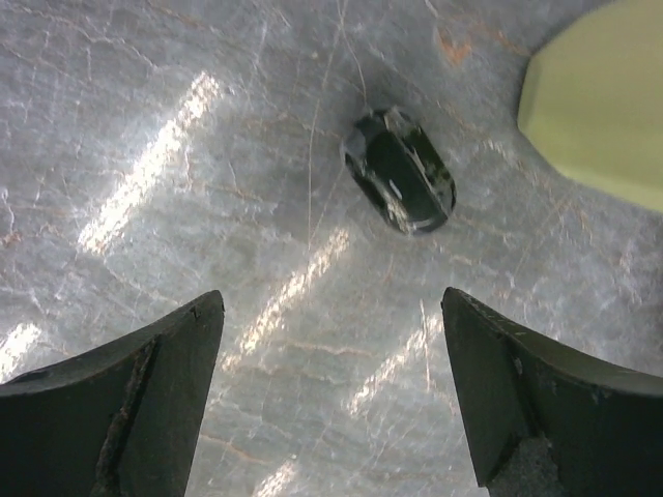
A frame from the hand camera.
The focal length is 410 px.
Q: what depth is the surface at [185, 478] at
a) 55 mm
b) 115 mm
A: b
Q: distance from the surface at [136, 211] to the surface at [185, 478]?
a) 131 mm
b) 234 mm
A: a
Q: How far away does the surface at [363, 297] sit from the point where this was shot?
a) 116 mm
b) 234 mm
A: b
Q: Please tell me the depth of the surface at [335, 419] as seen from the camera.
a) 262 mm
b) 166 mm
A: a
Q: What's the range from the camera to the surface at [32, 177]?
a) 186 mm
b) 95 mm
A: a
